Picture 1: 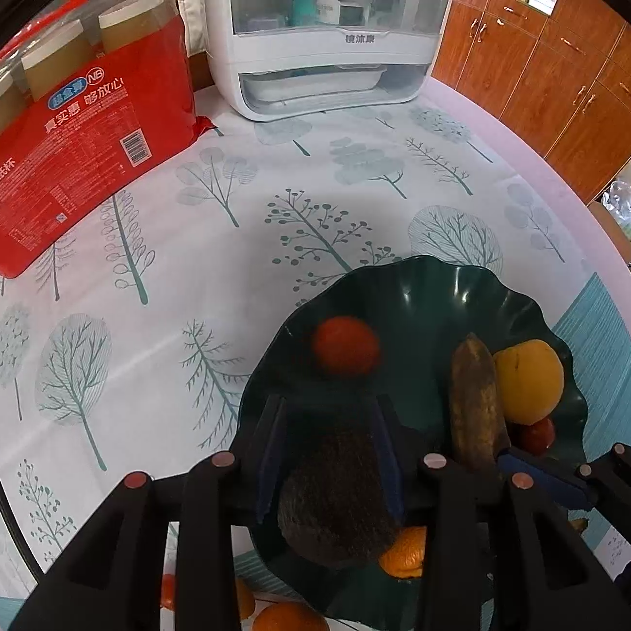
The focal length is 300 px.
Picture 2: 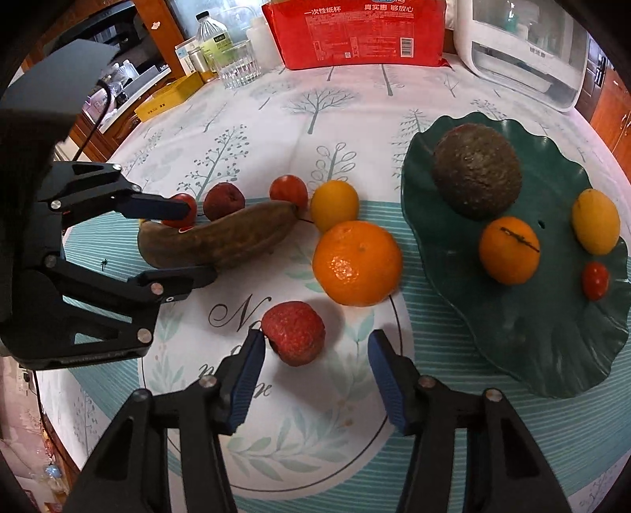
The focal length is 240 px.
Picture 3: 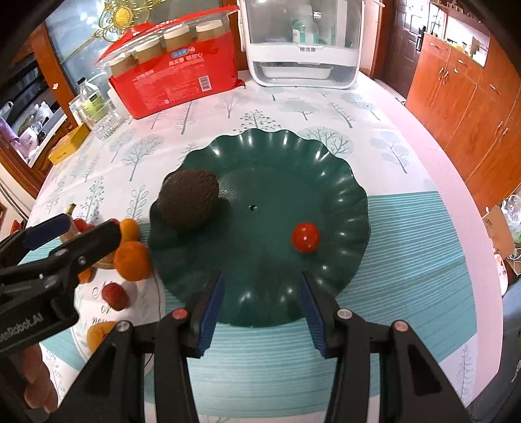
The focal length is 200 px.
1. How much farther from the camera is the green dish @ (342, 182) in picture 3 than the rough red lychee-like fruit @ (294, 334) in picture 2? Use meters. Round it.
0.10 m.
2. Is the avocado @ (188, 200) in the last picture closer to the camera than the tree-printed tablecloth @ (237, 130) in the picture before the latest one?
Yes.
